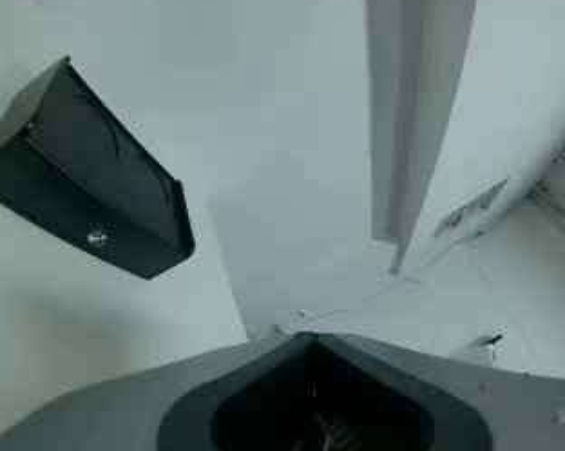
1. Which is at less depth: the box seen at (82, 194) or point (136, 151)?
The box seen at (82, 194) is the nearer one.
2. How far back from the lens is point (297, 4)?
Around 420 mm.
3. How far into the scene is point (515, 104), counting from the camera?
Point (515, 104) sits about 659 mm away.
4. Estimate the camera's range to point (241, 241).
Close to 1043 mm.
